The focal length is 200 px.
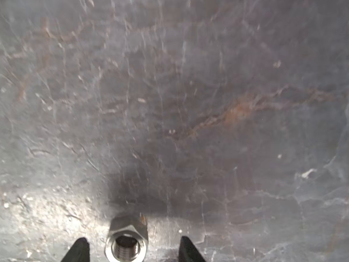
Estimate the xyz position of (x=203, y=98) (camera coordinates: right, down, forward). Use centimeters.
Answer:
(1.5, -1.7, 11.9)

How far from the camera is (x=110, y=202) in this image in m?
0.115

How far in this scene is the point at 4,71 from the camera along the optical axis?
0.316 feet

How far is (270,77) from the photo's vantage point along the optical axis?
124 millimetres

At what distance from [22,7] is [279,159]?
0.544 feet

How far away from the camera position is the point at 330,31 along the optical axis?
128mm

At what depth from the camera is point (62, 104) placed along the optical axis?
10.4 centimetres

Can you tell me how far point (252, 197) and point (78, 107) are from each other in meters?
0.115

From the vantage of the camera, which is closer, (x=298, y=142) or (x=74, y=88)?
(x=74, y=88)

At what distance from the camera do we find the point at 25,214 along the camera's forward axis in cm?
10.6

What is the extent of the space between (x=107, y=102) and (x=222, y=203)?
90 mm

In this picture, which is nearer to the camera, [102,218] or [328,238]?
[102,218]

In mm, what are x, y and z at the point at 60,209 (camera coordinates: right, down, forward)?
(-71, 46, 109)

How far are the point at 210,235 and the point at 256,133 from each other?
0.064 metres

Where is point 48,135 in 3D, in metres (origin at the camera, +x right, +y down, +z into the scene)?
(-0.074, 0.002, 0.104)

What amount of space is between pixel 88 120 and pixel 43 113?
0.026m

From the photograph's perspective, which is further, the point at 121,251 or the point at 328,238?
the point at 328,238

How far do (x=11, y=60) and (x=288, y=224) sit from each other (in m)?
0.188

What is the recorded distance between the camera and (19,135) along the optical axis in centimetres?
10.1

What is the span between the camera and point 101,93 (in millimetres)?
108

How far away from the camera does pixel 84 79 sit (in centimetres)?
10.5
